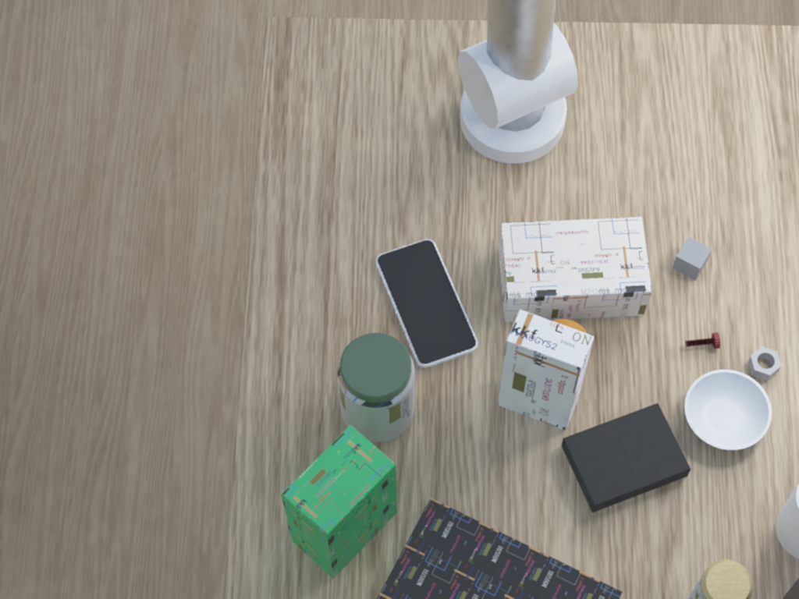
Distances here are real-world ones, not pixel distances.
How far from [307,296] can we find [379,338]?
19.6 cm

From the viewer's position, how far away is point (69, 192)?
9.147ft

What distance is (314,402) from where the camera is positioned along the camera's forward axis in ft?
6.089

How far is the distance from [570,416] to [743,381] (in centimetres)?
20.8

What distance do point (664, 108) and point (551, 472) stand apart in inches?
20.41

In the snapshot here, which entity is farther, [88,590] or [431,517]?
[88,590]

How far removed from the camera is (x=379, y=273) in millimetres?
1927

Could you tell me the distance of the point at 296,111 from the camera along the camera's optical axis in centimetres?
203.2

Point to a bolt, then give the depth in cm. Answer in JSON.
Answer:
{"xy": [708, 341], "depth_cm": 187.3}

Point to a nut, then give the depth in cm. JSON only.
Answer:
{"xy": [768, 356], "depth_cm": 186.9}

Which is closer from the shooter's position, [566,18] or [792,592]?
[792,592]

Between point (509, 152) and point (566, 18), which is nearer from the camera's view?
point (509, 152)

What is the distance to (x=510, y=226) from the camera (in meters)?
1.883

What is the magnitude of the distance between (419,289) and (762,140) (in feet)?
1.590

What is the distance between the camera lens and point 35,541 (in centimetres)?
251.0

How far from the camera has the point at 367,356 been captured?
1738mm

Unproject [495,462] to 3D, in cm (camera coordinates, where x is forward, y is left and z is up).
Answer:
(182.2, -11.0, -18.7)

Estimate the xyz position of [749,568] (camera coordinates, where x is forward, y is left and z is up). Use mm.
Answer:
(1766, -389, -299)

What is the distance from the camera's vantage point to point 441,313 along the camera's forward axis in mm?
1896
